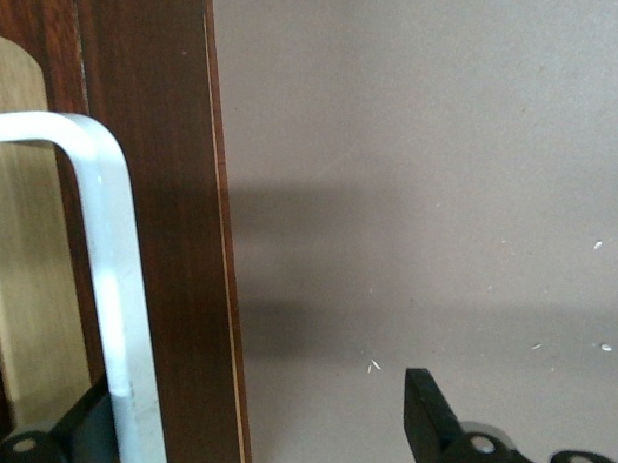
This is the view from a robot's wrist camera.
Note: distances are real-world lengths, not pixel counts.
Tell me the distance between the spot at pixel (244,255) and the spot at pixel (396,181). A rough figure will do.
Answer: 10 centimetres.
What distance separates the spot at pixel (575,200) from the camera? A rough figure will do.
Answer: 23 centimetres.
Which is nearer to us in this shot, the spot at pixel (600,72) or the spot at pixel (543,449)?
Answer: The spot at pixel (600,72).
